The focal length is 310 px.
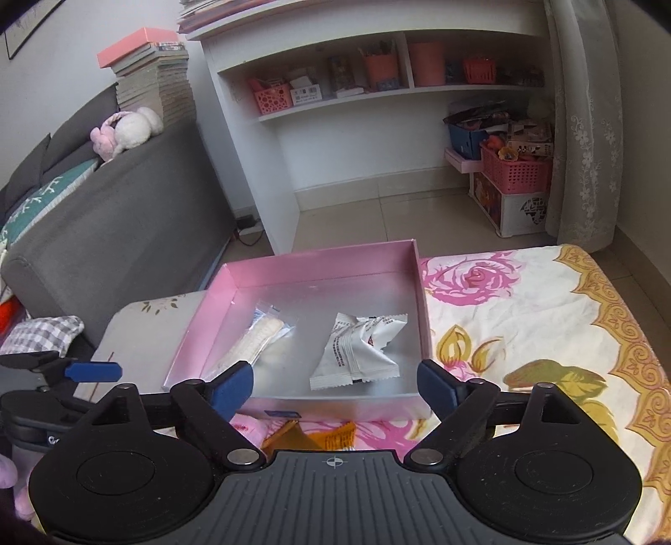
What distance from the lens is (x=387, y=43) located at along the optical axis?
0.749 meters

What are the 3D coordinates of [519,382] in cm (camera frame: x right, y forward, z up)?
(16.4, 23.7, -8.2)

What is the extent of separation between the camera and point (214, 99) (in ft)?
2.955

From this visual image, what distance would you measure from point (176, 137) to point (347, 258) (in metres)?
0.792

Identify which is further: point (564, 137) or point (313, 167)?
point (313, 167)

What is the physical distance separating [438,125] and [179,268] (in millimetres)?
1016

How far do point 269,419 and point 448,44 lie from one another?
1.154m

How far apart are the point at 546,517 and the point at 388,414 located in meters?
0.211

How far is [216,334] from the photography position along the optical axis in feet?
1.195

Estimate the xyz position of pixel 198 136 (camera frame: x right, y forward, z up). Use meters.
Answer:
(-0.482, 0.925, 0.541)

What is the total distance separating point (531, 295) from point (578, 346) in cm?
8.6

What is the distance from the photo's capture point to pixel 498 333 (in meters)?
0.282

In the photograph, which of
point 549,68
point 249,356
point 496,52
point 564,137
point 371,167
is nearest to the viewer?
point 249,356

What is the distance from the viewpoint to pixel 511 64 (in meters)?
0.697

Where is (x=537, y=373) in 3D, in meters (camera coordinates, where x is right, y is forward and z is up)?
(0.185, 0.238, -0.077)

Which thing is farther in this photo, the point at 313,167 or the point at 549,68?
the point at 313,167

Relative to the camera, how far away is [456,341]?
291mm

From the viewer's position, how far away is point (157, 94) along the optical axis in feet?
2.223

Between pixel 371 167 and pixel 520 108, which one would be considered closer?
pixel 520 108

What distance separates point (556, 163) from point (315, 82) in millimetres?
740

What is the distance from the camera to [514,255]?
1.188 ft

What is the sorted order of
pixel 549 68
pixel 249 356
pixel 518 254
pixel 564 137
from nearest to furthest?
pixel 249 356 < pixel 518 254 < pixel 564 137 < pixel 549 68

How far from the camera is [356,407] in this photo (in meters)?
0.229
